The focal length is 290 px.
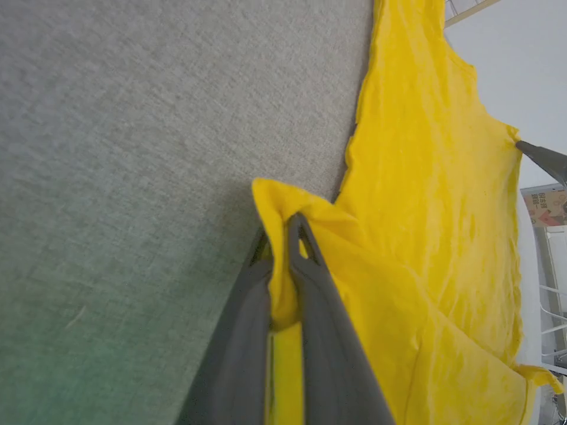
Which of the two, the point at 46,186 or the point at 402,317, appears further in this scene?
the point at 402,317

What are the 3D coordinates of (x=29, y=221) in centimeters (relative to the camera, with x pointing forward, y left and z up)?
(7.1, 6.7, -0.2)

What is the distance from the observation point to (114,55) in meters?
0.083

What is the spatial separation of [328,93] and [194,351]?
12.7cm

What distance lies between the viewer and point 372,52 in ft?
0.546

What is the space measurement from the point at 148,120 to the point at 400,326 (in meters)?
0.136

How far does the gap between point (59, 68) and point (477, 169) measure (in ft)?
1.046

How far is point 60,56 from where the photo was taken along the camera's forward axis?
0.074 metres

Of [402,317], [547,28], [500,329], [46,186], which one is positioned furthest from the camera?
[547,28]

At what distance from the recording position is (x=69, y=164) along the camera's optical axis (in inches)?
3.01

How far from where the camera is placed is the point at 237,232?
0.108m

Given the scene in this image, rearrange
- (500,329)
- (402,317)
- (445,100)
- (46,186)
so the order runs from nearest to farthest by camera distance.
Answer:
1. (46,186)
2. (402,317)
3. (445,100)
4. (500,329)

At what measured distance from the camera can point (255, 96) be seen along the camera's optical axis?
11.4 centimetres

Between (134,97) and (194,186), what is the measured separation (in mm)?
33

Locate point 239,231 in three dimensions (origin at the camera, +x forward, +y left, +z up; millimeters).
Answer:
(109, 17, -7)

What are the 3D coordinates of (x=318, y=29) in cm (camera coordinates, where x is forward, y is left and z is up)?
(13.9, -1.7, 9.1)

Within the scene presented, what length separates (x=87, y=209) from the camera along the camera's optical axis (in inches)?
3.12

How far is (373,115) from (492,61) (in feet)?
3.818

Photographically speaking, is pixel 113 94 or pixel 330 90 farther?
pixel 330 90

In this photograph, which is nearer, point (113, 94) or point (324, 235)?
point (113, 94)

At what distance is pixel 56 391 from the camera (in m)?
0.077

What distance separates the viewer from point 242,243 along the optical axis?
4.32 inches

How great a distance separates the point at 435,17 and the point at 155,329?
0.276m
